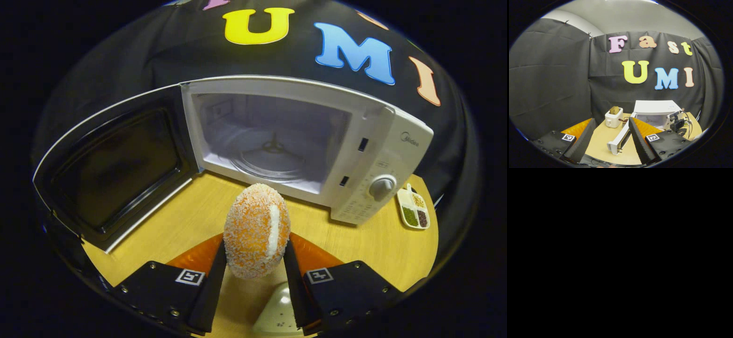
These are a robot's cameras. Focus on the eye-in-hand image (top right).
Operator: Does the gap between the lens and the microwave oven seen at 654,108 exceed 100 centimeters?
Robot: No.
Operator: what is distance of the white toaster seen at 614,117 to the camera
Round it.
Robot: 62 centimeters.
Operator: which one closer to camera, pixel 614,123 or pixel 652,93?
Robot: Pixel 614,123.
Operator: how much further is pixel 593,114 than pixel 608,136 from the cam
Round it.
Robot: 54 centimeters.
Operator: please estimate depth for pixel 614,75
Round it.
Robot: 100 centimeters.
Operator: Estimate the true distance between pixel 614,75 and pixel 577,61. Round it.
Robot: 53 centimeters.
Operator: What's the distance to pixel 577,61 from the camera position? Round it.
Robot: 81 centimeters.
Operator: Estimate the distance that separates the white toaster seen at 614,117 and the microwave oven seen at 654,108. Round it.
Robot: 38 centimeters.
